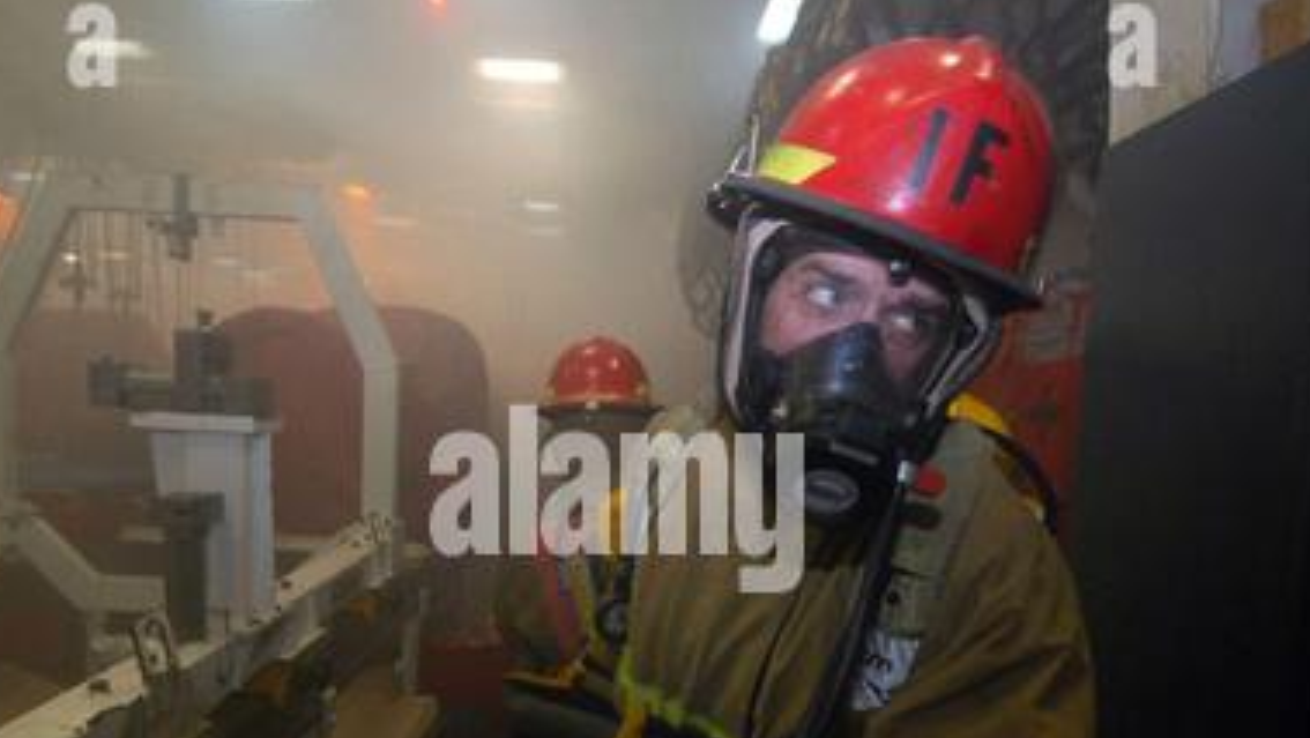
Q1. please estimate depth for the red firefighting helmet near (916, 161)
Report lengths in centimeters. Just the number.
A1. 103.5

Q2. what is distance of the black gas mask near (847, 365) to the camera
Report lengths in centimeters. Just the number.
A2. 103.5

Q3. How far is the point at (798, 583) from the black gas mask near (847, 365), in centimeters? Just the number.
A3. 20.5

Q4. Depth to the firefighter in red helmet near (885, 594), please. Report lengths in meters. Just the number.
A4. 0.978

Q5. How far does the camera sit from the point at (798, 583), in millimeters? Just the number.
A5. 1067

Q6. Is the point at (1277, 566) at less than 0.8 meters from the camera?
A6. No

